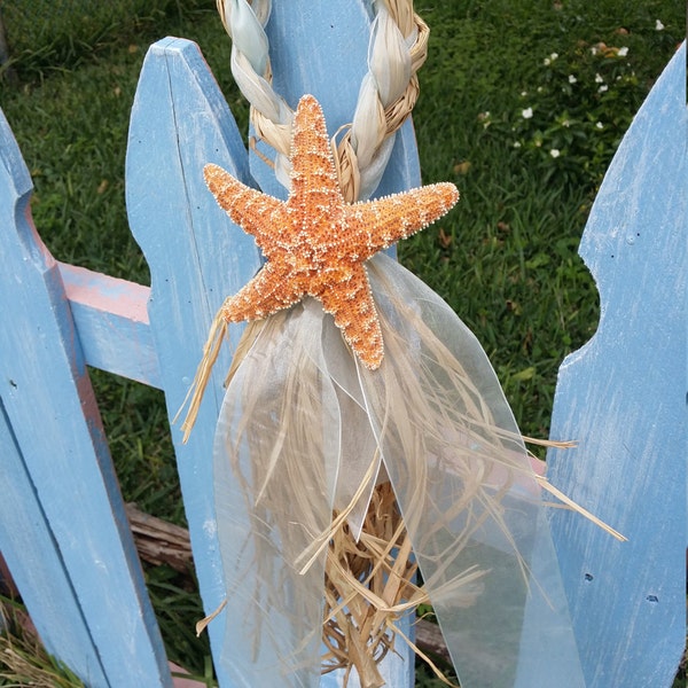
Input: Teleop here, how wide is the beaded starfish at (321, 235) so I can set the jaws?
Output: 128mm
